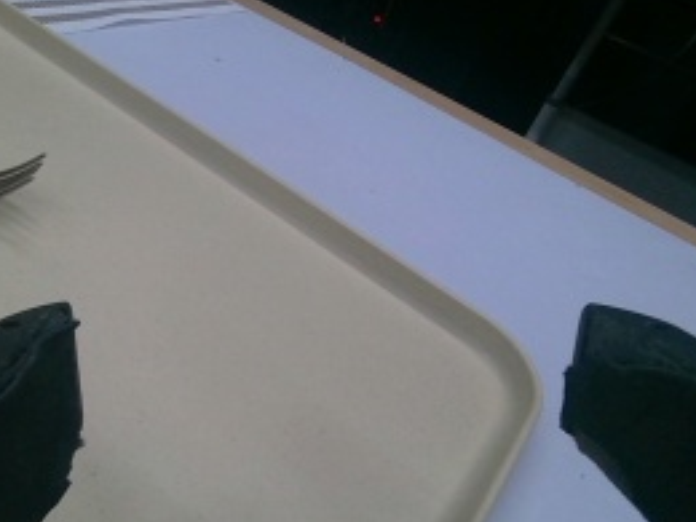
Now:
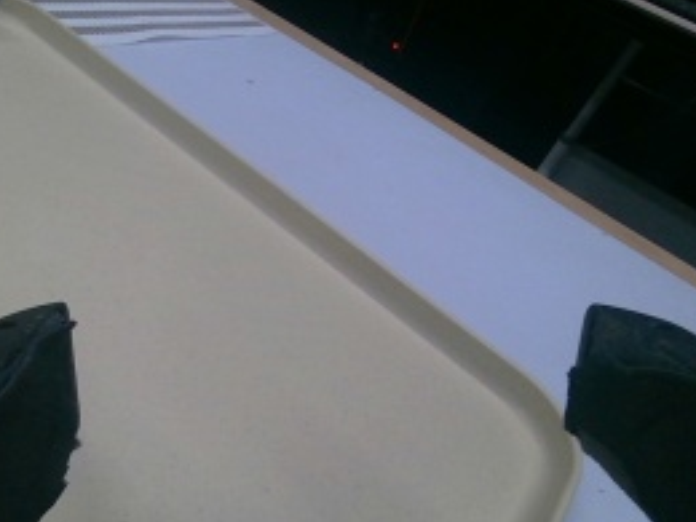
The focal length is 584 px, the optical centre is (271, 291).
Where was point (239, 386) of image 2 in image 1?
[205, 346]
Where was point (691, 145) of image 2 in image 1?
[680, 99]
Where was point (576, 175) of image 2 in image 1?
[566, 138]
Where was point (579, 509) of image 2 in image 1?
[543, 444]
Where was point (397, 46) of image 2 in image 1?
[379, 20]
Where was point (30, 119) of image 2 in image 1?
out of view
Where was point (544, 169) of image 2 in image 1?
[532, 134]
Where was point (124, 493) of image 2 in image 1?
[93, 448]
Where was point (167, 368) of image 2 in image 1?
[134, 332]
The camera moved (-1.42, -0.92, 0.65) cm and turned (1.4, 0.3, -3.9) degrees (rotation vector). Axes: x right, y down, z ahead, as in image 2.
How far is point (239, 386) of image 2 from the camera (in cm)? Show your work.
Same point in image 1: (205, 346)
Lens distortion: small
With the camera's turn undone = (205, 346) rotated by (-1.4, -0.3, 3.9) degrees = (198, 356)
Shift in x = 198 - 239 = -41 px
Pixels from centre = 198 - 271 = -73 px
Depth = (focal length * move right - pixels from centre * move ahead) / shift = (584 * (-1.42) - (-73) * 0.65) / (-41) = (-829.28 - (-47.45)) / (-41) = -781.83 / (-41) = 19.1 cm
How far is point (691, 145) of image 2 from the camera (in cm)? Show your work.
Same point in image 1: (680, 99)
Lens distortion: small
With the camera's turn undone = (680, 99) rotated by (-1.4, -0.3, 3.9) degrees = (684, 143)
Shift in x = 684 - 691 = -7 px, too small to triangulate
Depth by eye: about 141.3 cm
